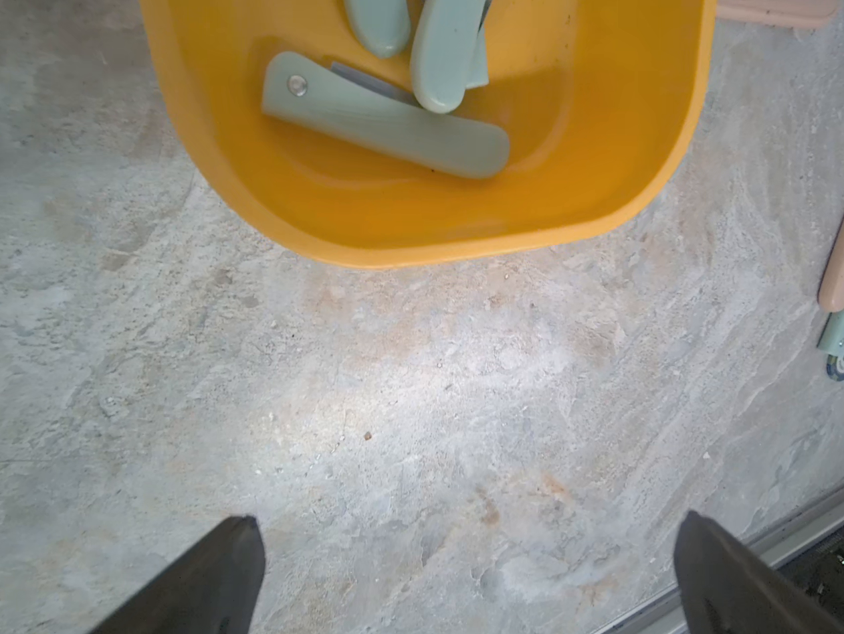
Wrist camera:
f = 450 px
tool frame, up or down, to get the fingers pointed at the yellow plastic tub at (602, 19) up
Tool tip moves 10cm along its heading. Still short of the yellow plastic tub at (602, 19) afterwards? yes
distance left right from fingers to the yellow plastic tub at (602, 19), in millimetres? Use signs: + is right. 53
